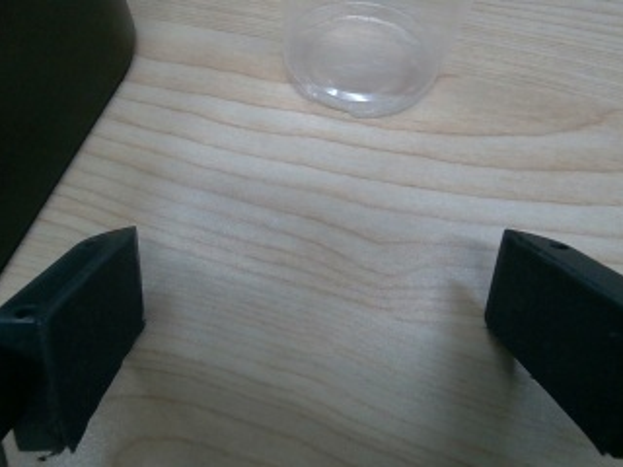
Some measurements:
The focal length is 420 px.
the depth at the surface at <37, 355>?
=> 2.2 inches
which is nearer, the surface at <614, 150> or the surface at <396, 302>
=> The surface at <396, 302>
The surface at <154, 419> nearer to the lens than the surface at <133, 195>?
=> Yes
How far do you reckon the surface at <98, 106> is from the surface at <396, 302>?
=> 4.0 inches
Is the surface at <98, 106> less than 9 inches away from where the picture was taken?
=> Yes
